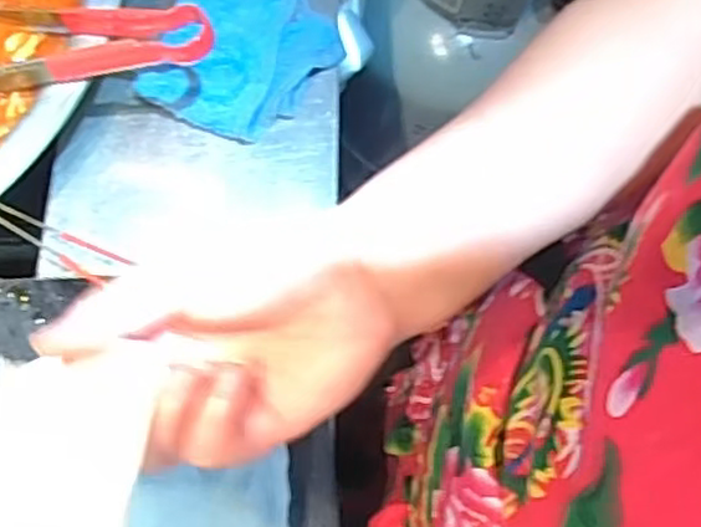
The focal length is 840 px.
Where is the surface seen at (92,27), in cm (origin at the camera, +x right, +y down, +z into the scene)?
(-17.7, -16.1, 55.9)

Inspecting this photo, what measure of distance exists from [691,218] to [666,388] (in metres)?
0.05

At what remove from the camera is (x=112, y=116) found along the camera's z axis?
61.1 cm

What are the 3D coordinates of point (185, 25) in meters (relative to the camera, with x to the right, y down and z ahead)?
(-0.109, -0.155, 0.543)

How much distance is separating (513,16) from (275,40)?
0.42 metres

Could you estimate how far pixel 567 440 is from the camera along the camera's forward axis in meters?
0.32

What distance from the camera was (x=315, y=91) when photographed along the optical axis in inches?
24.70

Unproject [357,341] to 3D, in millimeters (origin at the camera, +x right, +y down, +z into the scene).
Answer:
(1, 28, 296)

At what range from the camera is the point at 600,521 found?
25.7 cm

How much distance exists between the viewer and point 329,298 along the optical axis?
0.956 ft

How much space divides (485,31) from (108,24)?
519 millimetres

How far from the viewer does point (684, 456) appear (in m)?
0.24

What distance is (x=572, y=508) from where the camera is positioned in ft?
0.90

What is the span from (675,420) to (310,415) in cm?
12.0

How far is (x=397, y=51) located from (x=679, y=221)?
777 millimetres

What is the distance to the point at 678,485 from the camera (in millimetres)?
237

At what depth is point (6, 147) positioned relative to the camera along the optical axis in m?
0.54

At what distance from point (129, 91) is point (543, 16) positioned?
0.56m
